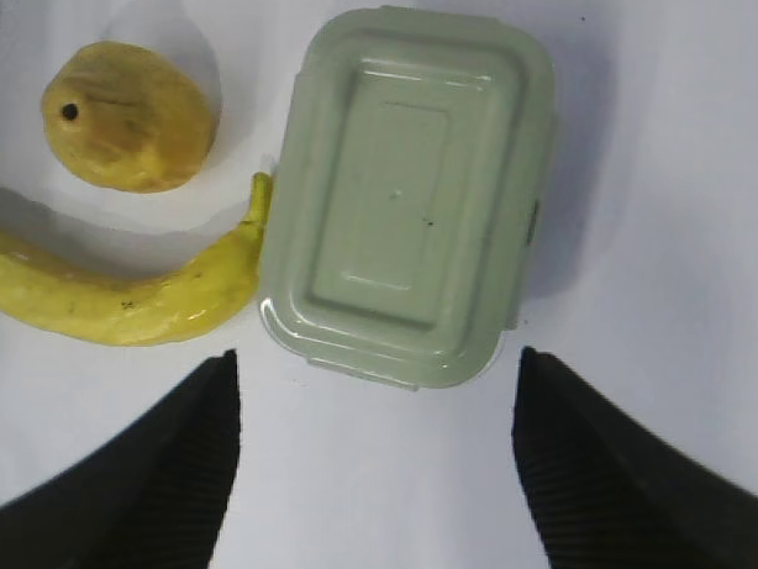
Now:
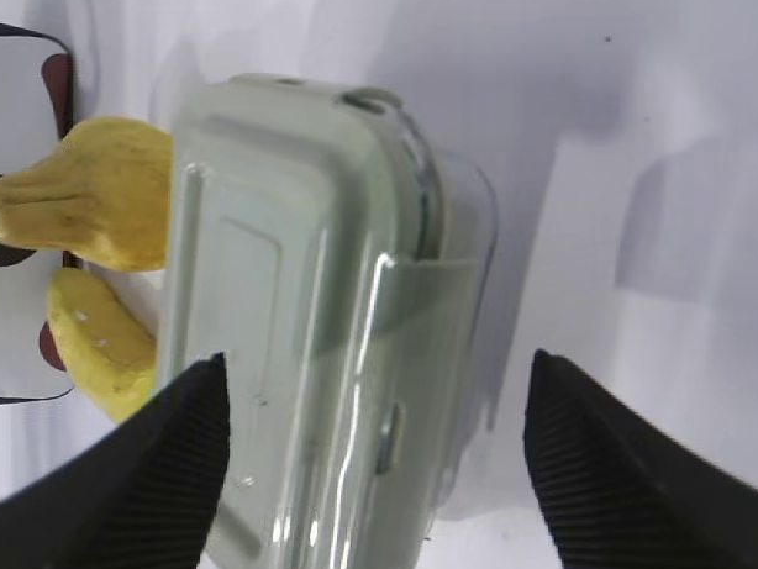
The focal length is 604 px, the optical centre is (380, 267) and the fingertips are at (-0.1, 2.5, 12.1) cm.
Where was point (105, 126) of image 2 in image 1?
[129, 49]
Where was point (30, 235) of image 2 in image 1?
[101, 134]
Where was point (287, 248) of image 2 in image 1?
[457, 114]
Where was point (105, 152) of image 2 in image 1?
[144, 70]
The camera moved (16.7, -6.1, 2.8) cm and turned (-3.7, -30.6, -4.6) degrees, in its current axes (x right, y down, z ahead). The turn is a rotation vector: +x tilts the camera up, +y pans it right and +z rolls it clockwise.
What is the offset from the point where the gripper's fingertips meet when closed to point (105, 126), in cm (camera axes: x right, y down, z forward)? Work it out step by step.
In image 1: (129, 49)
Lens distortion: small
Without the rotation = (129, 49) rotated by (3.7, 30.6, 4.6) degrees = (482, 12)
Parallax in x = 482 − 105 = 377 px
Pixels from centre = 482 − 380 = 102 px
Depth = (focal length × move right − pixels from centre × move ahead) ÷ parallax = (604 × 16.7 − 102 × 2.8) ÷ 377 = (10086.8 − 285.6) ÷ 377 = 9801.2 ÷ 377 = 26.0 cm
Right of the camera ≈ -11.7 cm
Down from the camera ≈ -6.0 cm
From the fingertips = (right, down, depth) − fingertips = (-11.7, -6.0, 26.0) − (-0.1, 2.5, 12.1) = (-11.6, -8.5, 13.9) cm
Is that point where the fingertips would close? no
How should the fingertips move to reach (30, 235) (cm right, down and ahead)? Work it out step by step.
In image 1: (101, 134)
Lens distortion: small
Without the rotation = (101, 134) rotated by (3.7, 30.6, 4.6) degrees = (452, 97)
Parallax in x = 452 − 30 = 422 px
Pixels from centre = 452 − 380 = 72 px
Depth = (focal length × move right − pixels from centre × move ahead) ÷ parallax = (604 × 16.7 − 72 × 2.8) ÷ 422 = (10086.8 − 201.6) ÷ 422 = 9885.2 ÷ 422 = 23.4 cm
Right of the camera = (x − centre x) × depth ÷ focal length = (30 − 380) × 23.4 ÷ 604 = -13.6 cm
Down from the camera = (y − centre y) × depth ÷ focal length = (235 − 267) × 23.4 ÷ 604 = -1.2 cm
From the fingertips = (right, down, depth) − fingertips = (-13.6, -1.2, 23.4) − (-0.1, 2.5, 12.1) = (-13.5, -3.7, 11.3) cm
Is that point where the fingertips would close? no
